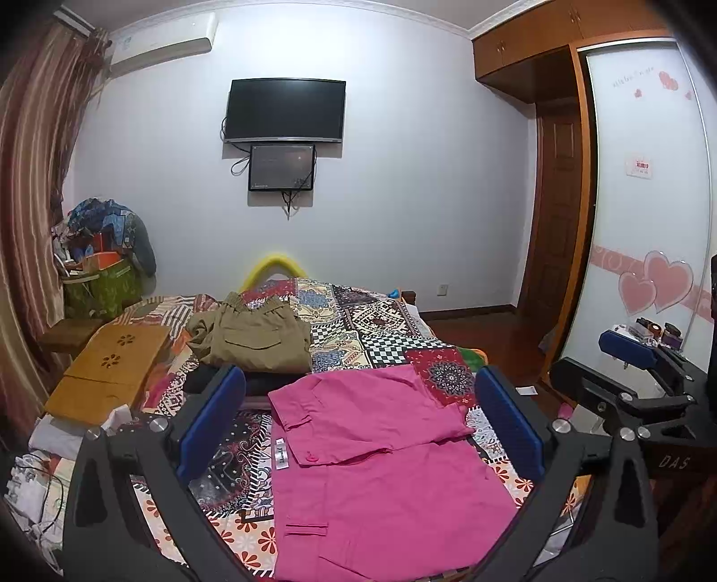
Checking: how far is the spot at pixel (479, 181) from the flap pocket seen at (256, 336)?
6.7 feet
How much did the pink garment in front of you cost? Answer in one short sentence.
I can't tell its price from the photo.
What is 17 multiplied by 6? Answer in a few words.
It's 102
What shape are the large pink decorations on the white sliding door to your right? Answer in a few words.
Heart-shaped
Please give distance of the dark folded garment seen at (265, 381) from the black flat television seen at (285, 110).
5.1 feet
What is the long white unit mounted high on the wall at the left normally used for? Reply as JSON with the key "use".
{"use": "cooling or heating the air in a room"}
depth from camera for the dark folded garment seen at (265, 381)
1.6 feet
